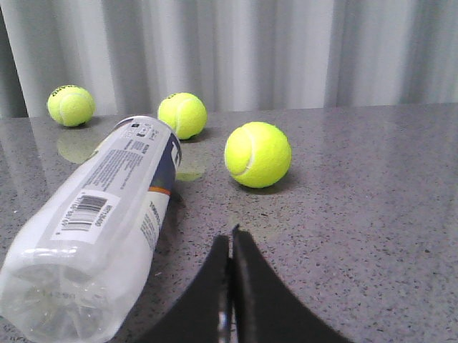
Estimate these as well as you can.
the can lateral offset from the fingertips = Left 0.07 meters.
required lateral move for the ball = Right.
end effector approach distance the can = 0.07 meters.
